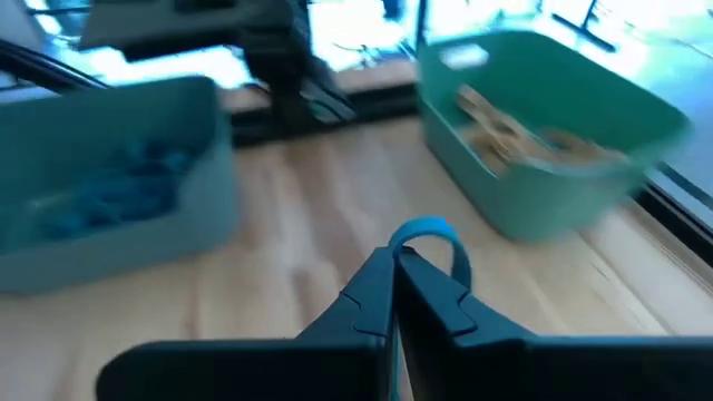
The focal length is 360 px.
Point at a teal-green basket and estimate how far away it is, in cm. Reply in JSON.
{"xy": [538, 79], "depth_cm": 48.4}
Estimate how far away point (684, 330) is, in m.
0.315
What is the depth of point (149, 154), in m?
0.418
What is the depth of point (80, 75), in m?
0.403
